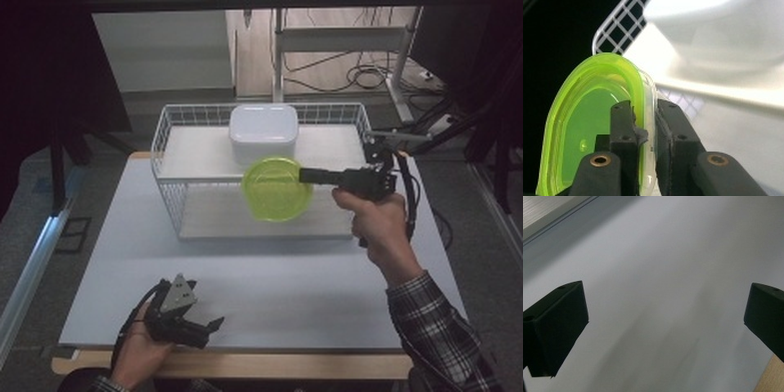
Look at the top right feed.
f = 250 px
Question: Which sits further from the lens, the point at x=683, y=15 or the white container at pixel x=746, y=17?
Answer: The point at x=683, y=15.

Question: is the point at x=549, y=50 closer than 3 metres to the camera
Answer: Yep.

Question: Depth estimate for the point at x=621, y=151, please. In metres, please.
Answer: 0.078 metres.

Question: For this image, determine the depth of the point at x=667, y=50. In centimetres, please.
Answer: 29.7 centimetres.

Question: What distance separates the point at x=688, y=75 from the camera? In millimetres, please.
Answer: 237 millimetres.

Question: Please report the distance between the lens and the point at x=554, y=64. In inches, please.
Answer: 44.1 inches.

